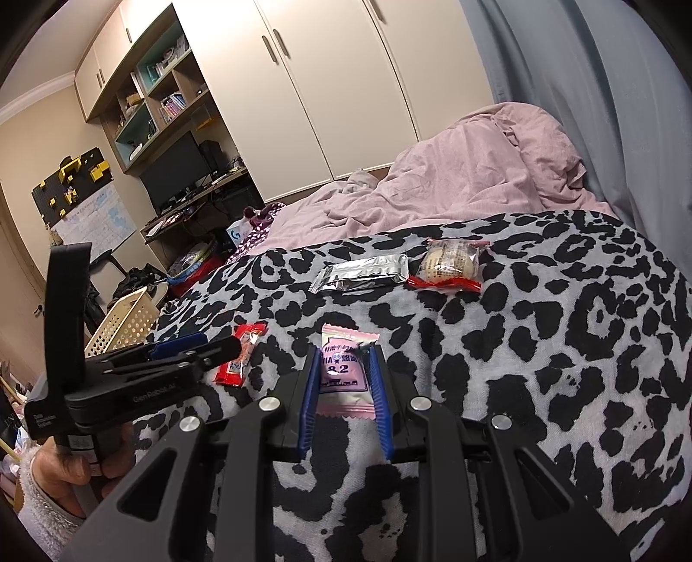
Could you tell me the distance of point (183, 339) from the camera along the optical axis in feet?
0.691

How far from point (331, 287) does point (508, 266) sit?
0.527 feet

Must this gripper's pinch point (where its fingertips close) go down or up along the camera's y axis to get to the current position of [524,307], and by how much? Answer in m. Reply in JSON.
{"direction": "up", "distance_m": 0.020}

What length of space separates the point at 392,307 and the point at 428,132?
1088mm

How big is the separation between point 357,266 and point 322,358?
0.148m

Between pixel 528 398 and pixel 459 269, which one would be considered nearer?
pixel 528 398

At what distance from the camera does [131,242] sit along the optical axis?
69.90 inches

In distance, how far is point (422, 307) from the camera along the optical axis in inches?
7.73

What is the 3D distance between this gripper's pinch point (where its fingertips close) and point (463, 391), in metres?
0.071

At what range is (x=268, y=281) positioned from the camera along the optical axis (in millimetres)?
312

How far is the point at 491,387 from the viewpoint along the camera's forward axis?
126 millimetres

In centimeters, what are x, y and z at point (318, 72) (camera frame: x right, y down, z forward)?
(-11.8, -93.5, 89.3)

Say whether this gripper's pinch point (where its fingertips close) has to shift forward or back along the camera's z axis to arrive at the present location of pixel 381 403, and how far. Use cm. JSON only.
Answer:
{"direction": "back", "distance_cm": 5.3}

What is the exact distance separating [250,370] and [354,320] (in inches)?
3.87

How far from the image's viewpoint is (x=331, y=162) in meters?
1.189

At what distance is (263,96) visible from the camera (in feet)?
3.290

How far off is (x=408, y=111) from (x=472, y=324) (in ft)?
3.645

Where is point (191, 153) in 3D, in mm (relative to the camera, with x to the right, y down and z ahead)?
(-1072, -916, 1462)

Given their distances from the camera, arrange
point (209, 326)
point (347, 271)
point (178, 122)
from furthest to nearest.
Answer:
point (178, 122) > point (209, 326) > point (347, 271)

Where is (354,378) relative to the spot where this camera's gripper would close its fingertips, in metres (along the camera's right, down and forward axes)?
(0.003, 0.003, -0.020)

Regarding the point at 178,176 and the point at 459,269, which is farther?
the point at 178,176

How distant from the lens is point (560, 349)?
12.5 cm

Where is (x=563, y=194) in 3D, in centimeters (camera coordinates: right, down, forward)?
(57.7, -23.9, 49.5)

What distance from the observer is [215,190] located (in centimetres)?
148.0

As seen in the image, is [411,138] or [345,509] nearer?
[345,509]

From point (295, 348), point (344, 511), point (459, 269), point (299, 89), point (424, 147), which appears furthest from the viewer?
point (299, 89)

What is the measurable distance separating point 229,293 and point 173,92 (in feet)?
6.770
